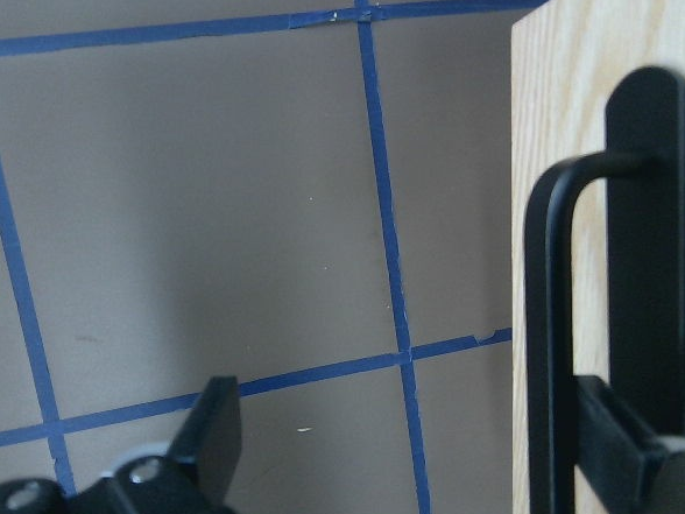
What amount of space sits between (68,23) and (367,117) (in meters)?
0.191

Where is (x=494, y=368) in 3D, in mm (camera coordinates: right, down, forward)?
(114, 84, 405)

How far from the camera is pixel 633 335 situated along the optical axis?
17.1cm

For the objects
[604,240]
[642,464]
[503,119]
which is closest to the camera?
[642,464]

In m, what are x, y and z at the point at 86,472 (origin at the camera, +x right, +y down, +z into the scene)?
(-0.170, 0.143, 0.367)

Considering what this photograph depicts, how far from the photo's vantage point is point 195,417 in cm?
12.2

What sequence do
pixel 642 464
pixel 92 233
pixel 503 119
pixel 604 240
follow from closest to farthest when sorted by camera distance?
pixel 642 464
pixel 604 240
pixel 92 233
pixel 503 119

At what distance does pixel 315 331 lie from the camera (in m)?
0.380

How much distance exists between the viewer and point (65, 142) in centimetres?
34.2

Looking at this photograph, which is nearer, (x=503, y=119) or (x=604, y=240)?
(x=604, y=240)

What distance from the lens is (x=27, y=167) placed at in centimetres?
34.0

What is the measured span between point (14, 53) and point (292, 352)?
25.3 cm

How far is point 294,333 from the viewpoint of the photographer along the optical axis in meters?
0.378

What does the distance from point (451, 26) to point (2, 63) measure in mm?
283

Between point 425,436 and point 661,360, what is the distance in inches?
10.43

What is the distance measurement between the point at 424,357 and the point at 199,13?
27.5cm

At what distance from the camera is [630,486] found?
107 mm

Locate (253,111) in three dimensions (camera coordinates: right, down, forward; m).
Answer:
(-0.058, -0.095, 0.357)

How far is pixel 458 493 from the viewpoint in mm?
412

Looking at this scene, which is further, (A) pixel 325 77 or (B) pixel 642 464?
(A) pixel 325 77

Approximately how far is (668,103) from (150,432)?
0.351m

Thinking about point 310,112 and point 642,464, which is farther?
point 310,112

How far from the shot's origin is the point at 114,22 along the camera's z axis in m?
0.338
